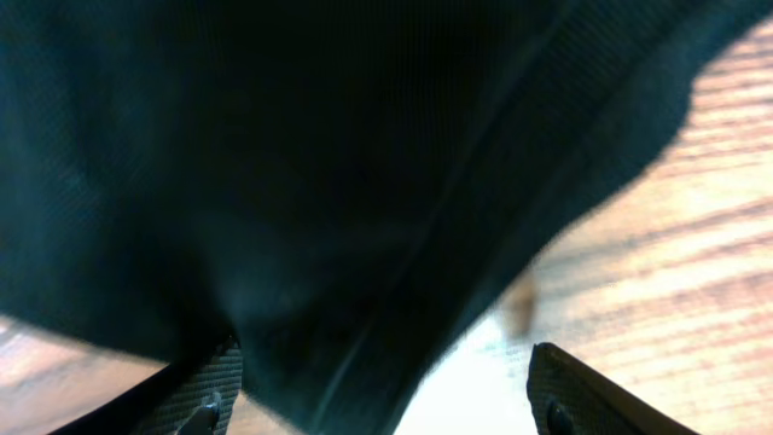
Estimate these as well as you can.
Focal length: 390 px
end-effector offset to the black garment at 296,168	left: 0.8 inches, up: 1.7 inches, forward: 0.4 inches
